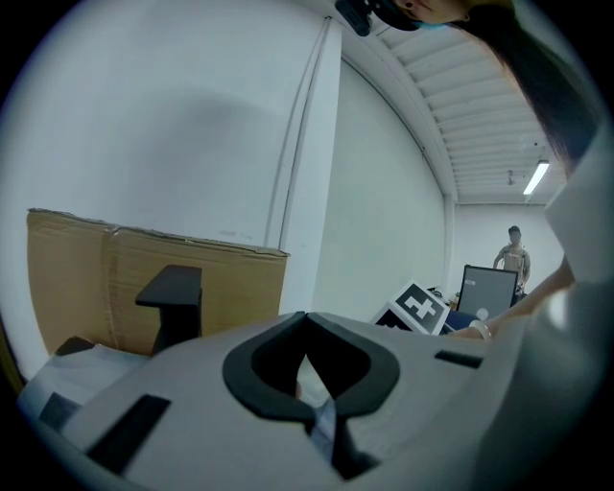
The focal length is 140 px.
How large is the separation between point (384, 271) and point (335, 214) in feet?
1.990

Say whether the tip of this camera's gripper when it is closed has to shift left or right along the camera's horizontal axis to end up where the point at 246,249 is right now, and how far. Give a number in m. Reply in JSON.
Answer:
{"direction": "left", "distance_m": 0.111}

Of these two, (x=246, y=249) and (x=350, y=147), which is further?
(x=350, y=147)

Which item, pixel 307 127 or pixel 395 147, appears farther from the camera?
pixel 395 147

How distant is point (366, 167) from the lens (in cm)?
78.5

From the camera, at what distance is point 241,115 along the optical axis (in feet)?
0.788

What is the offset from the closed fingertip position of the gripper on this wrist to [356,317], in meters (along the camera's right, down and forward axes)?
(0.286, 0.391, 0.672)

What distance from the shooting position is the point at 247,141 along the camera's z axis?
25.4cm

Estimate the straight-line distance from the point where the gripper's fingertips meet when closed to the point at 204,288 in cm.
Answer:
19.3

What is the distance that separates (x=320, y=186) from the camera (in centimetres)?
32.3

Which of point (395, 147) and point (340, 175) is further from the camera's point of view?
point (395, 147)

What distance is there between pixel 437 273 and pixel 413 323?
3325 millimetres

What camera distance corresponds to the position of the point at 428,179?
1764 millimetres

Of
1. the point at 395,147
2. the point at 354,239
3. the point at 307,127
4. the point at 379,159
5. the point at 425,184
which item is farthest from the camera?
the point at 425,184

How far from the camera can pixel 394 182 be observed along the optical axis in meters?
1.015

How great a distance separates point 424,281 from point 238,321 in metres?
2.319

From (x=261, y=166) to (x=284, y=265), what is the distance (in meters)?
0.210

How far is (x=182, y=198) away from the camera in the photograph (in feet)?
0.662

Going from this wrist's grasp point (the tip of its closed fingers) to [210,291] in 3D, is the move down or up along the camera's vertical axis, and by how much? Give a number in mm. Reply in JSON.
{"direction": "down", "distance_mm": 24}

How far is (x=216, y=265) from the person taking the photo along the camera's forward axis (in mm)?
208

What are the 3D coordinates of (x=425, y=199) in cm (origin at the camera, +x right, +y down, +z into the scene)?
(160.4, -59.1, 159.5)

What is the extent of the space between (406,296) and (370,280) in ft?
2.490

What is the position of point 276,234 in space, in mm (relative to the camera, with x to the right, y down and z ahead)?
(-61, -18, 289)

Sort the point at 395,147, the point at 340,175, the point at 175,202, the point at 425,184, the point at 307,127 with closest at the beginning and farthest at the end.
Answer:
the point at 175,202 → the point at 307,127 → the point at 340,175 → the point at 395,147 → the point at 425,184

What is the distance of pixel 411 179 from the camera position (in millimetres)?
1258

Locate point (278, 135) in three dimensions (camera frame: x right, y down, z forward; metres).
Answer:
(-0.066, -0.252, 0.289)

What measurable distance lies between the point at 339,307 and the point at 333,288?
122mm
